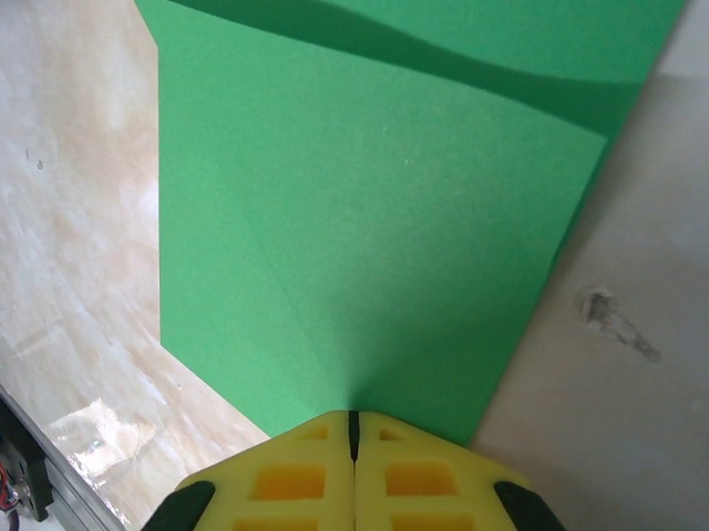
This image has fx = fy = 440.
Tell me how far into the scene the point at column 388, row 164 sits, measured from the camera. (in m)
I'd say 0.071m.
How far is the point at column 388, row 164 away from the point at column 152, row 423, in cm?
Estimated: 14.1cm.
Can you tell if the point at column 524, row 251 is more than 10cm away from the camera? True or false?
false
